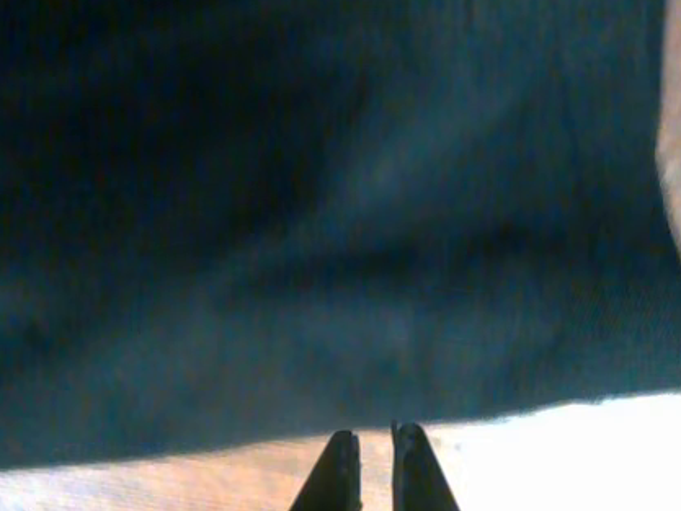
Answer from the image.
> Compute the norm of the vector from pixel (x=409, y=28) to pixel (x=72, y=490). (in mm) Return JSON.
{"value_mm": 180}
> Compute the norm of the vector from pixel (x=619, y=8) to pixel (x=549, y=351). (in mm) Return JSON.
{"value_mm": 92}
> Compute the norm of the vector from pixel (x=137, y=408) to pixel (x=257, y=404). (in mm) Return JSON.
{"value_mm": 39}
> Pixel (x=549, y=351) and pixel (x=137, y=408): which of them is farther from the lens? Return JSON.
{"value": "pixel (x=137, y=408)"}
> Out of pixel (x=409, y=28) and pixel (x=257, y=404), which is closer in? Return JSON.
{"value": "pixel (x=409, y=28)"}
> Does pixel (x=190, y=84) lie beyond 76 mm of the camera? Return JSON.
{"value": true}
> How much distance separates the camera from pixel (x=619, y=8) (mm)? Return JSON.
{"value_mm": 134}
